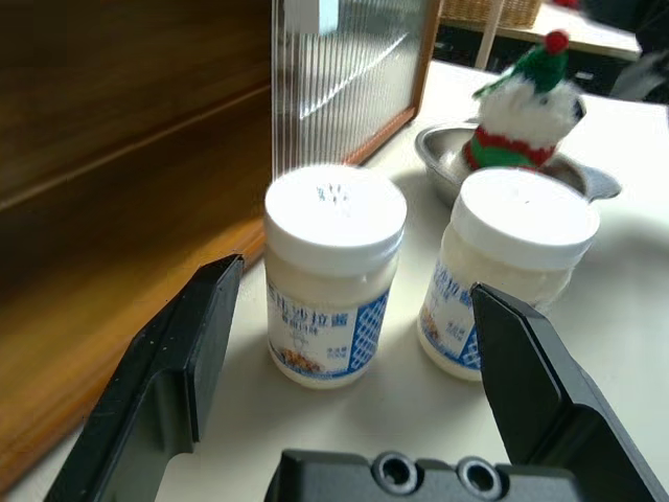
will need to grip the nearer-to-cabinet bottle, how wide is it
A) 3.6 cm
B) 2.4 cm
C) 5.2 cm
Answer:
C
How long is the nearer-to-cabinet bottle, measured along its longest visible side?
A) 18.1 cm
B) 55.6 cm
C) 10.3 cm
D) 31.7 cm
Answer:
C
What's the distance to the nearer-to-cabinet bottle from the camera position?
A) 15.3 cm
B) 9.6 cm
Answer:
A
